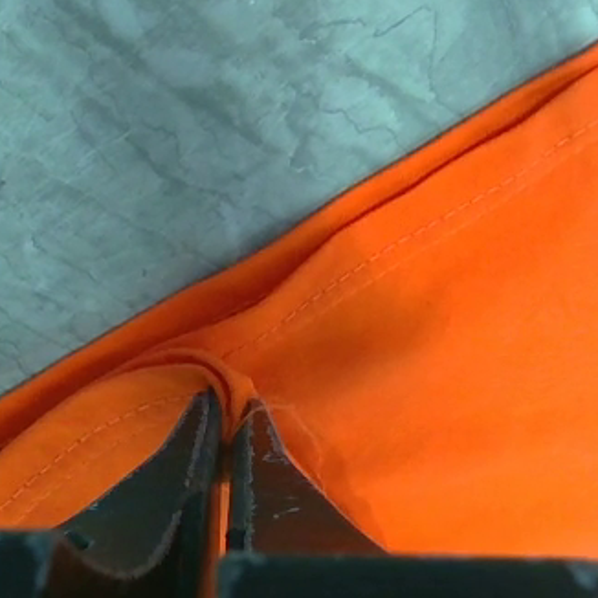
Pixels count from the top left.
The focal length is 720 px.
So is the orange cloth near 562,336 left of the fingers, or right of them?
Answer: Right, no doubt.
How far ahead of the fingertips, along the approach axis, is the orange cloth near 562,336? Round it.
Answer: 4 centimetres or so.
